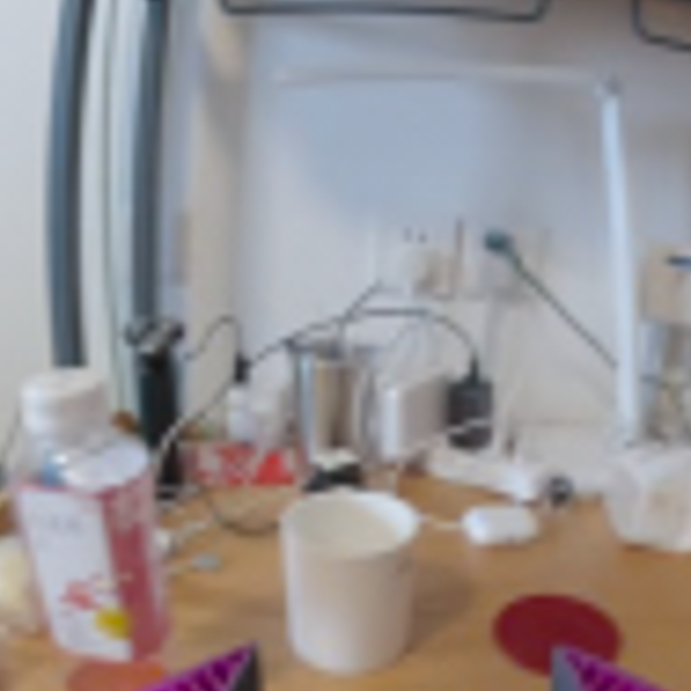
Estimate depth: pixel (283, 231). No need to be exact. 749 millimeters
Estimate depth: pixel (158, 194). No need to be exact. 734 millimeters
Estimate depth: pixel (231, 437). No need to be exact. 696 millimeters
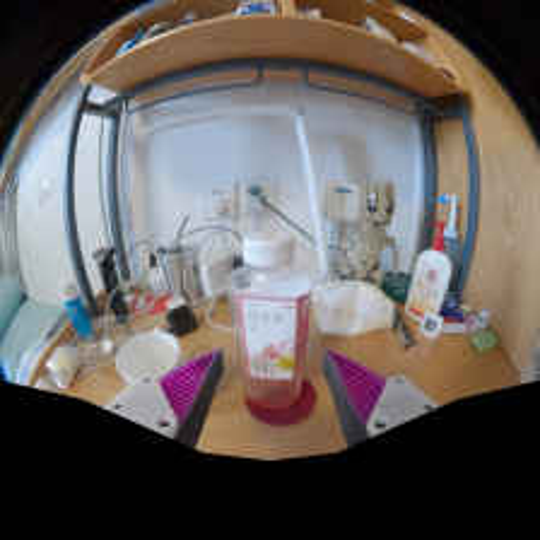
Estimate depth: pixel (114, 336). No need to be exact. 326 millimeters
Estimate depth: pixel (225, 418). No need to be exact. 209 millimeters
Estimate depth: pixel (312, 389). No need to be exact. 247 millimeters
